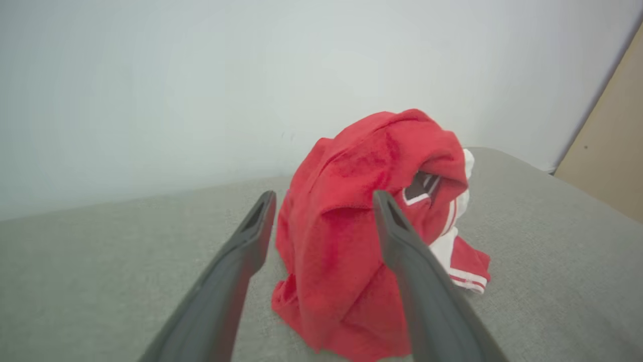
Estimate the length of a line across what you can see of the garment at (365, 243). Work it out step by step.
Physical span ≈ 18.2 cm
Edges: (298, 333), (450, 132)
Span in the image = √((450 - 298)² + (333 - 132)²) = 252 px
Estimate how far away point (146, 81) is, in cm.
40.8
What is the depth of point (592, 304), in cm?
24.5
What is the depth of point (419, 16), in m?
0.50
